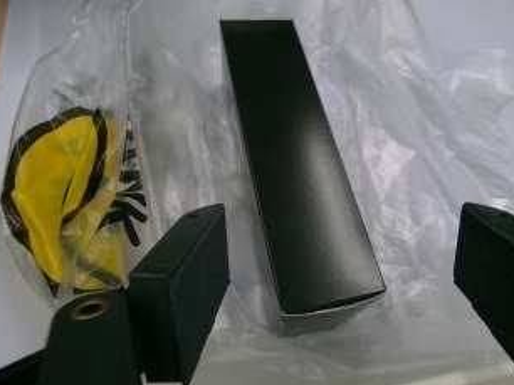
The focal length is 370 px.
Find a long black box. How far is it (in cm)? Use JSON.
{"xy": [299, 168], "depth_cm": 17.9}
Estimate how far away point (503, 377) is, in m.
0.20
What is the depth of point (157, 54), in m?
0.25
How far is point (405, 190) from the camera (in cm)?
23.1
